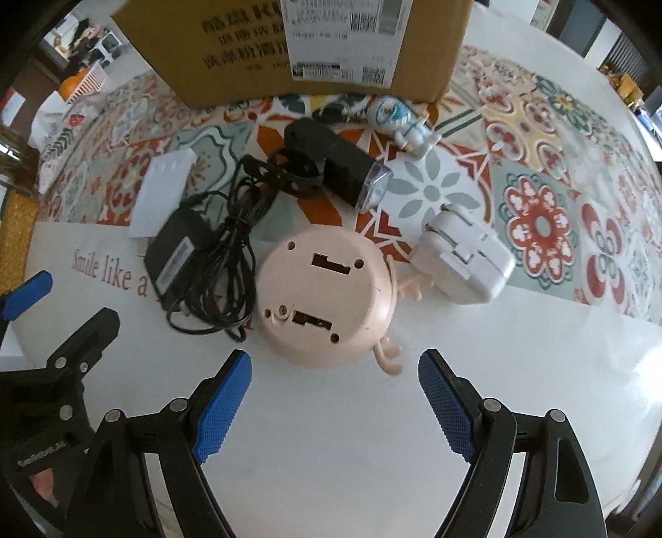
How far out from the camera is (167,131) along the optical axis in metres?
0.185

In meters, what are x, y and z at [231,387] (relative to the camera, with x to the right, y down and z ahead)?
(-0.040, 0.041, 0.089)

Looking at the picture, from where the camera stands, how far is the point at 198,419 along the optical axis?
0.065m

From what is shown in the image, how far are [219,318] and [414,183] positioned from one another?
143 millimetres

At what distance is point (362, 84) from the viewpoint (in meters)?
0.152

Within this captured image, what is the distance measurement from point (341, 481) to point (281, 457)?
0.043 m

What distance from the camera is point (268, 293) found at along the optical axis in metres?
0.116

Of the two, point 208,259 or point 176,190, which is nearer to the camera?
point 208,259

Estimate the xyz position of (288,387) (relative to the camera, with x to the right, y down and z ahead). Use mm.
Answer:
(-28, 61, 143)

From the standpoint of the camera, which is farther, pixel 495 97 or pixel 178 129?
pixel 178 129

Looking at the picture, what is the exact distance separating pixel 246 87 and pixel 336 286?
18.8 cm

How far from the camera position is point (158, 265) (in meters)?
0.131

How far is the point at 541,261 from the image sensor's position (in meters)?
0.134

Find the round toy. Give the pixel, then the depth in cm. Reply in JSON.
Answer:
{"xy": [327, 298], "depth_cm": 11.0}

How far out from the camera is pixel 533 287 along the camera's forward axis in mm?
133

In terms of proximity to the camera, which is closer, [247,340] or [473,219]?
[473,219]

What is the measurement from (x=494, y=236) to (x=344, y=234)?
0.230 feet

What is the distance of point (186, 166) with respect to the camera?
15.7 centimetres
